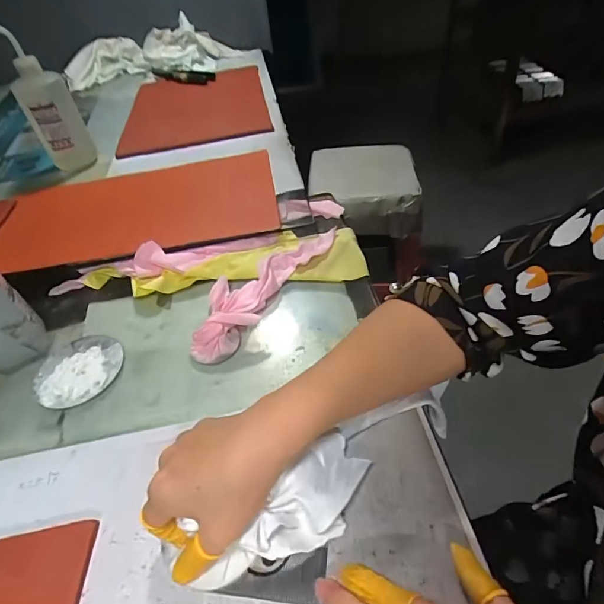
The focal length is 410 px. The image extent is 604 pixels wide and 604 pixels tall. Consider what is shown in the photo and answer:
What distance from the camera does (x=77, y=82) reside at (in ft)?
3.577

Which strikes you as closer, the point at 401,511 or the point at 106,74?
the point at 401,511

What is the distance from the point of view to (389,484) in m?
0.311

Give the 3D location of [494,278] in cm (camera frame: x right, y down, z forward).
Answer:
(13.3, -1.7, 27.5)

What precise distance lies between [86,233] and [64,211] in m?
0.052

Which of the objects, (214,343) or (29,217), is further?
(29,217)

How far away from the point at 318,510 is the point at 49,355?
335mm

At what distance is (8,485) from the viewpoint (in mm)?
348

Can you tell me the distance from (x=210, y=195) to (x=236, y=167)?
82 millimetres

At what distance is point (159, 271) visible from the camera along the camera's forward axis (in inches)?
19.49

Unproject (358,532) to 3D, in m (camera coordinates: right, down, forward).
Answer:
(0.040, 0.158, 0.291)

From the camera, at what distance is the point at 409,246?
5.151ft

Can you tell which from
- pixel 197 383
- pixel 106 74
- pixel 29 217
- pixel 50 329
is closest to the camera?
pixel 197 383

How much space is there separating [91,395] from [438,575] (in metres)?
0.331

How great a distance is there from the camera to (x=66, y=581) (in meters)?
0.295

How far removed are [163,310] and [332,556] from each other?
314mm

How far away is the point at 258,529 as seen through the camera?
27.5cm

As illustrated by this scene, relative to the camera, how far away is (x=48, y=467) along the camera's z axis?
35.5cm

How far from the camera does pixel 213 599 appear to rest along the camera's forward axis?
10.93 inches

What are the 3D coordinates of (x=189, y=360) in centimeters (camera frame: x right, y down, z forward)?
(-11.2, 5.7, 41.9)

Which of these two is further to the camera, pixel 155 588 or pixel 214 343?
pixel 214 343

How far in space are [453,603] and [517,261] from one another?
21.8 centimetres

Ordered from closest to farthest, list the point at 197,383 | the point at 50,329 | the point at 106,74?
the point at 197,383, the point at 50,329, the point at 106,74
